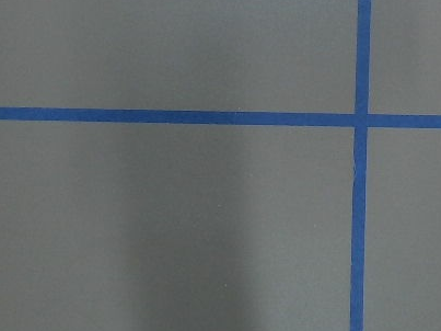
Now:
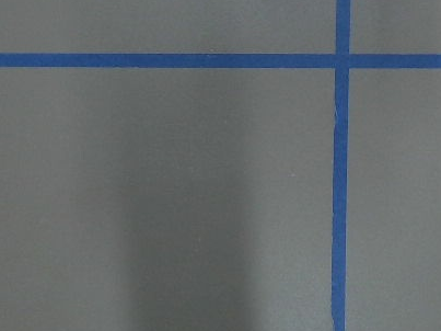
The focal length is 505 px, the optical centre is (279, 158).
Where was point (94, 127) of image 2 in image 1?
[128, 179]
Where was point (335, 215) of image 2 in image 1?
[353, 264]
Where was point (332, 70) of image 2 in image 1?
[351, 129]
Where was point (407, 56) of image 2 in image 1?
[421, 117]
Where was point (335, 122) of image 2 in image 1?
[354, 177]
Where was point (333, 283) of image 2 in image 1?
[351, 327]
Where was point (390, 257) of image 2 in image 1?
[404, 303]
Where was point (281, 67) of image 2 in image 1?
[304, 125]
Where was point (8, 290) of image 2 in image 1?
out of view
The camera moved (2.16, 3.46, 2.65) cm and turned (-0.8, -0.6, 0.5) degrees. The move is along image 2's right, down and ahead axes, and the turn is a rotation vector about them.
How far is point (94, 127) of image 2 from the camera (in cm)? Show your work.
Same point in image 1: (128, 179)
Lens distortion: small
Without the rotation = (128, 179) rotated by (0.8, 0.6, -0.5) degrees = (134, 173)
Disparity in y = 173 - 127 = 46 px
Pixels from centre = 173 - 158 = 15 px
Depth = (focal length · move down - pixels from centre · move ahead) / disparity = (505 · 3.46 - 15 · 2.65) / 46 = (1747.3 - 39.75) / 46 = 1707.55 / 46 = 37.1 cm
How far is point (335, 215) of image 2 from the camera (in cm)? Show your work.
Same point in image 1: (353, 264)
Lens distortion: small
Without the rotation = (353, 264) rotated by (0.8, 0.6, -0.5) degrees = (359, 256)
Disparity in y = 256 - 215 = 41 px
Pixels from centre = 256 - 158 = 98 px
Depth = (focal length · move down - pixels from centre · move ahead) / disparity = (505 · 3.46 - 98 · 2.65) / 41 = (1747.3 - 259.7) / 41 = 1487.6 / 41 = 36.3 cm
